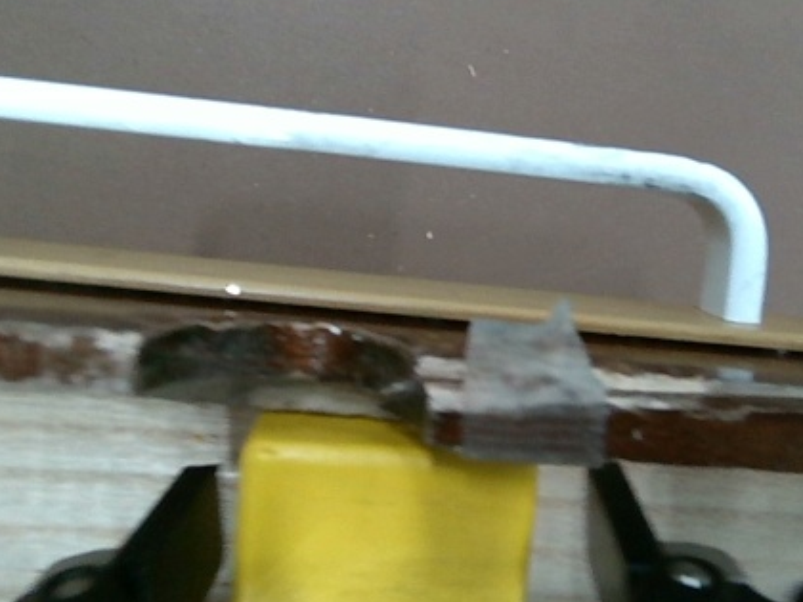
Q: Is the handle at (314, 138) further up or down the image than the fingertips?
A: up
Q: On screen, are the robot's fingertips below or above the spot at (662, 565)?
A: above
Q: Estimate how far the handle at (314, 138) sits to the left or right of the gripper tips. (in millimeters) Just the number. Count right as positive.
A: -14
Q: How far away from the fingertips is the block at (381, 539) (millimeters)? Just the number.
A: 43
